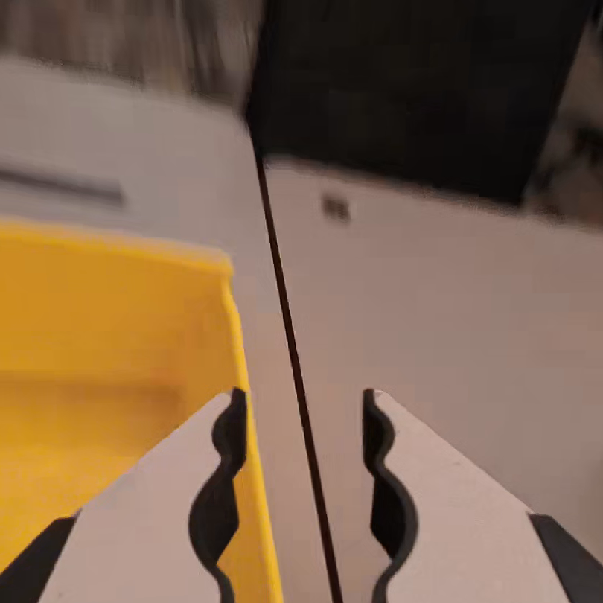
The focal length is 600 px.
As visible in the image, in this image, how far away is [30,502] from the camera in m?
0.32

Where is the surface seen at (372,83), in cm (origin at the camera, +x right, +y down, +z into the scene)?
(9.0, -25.7, 83.9)

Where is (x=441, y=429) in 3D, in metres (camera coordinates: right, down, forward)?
(0.120, 0.112, 0.500)

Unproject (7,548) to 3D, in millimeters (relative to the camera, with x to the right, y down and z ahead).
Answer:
(-155, 130, 297)

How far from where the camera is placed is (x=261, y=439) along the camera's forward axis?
1.322ft

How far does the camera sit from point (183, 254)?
352 millimetres

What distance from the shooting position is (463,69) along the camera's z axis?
86.8 cm

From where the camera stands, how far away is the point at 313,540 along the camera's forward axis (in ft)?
1.18

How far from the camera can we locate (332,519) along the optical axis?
0.40 metres

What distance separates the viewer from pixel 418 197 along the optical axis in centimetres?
76.8

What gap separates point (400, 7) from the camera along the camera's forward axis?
81.4cm

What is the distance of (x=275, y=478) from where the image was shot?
15.14 inches
